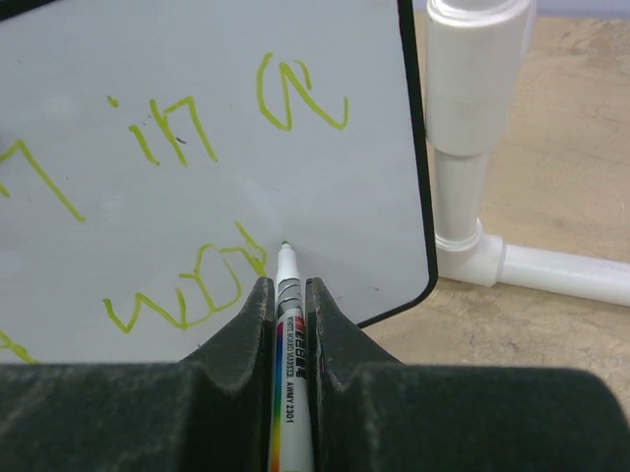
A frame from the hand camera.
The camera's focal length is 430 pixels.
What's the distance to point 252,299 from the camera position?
5.2 inches
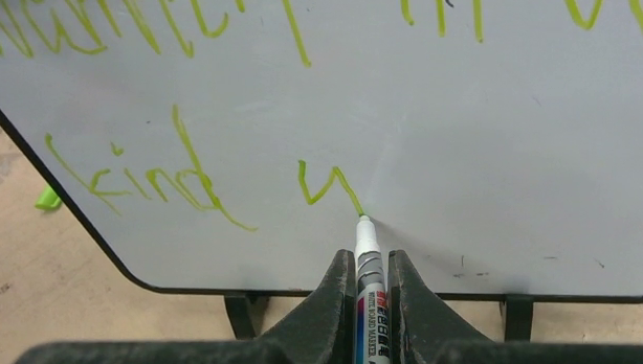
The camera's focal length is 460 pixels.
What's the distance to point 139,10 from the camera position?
6.1 inches
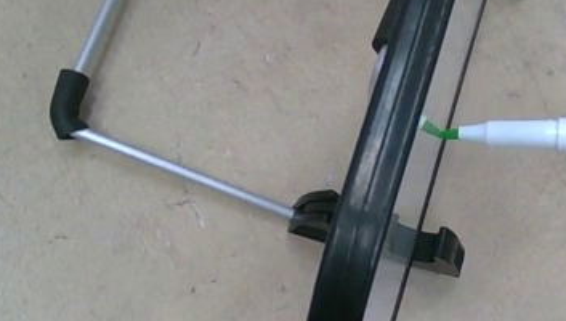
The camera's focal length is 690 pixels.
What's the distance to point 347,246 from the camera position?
4.2 inches
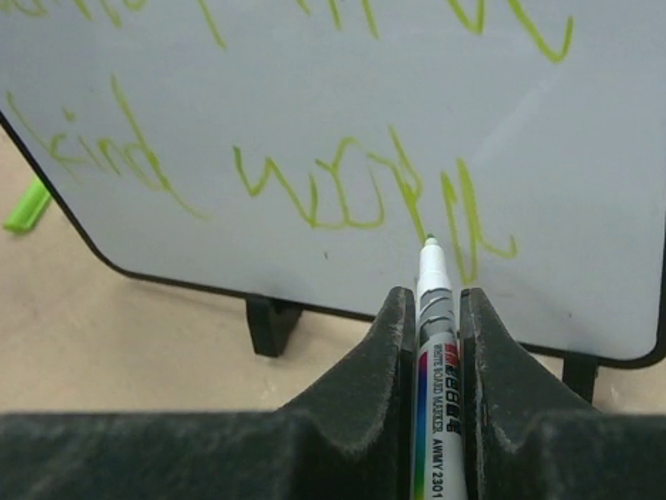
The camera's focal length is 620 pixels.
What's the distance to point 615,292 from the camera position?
8.4 inches
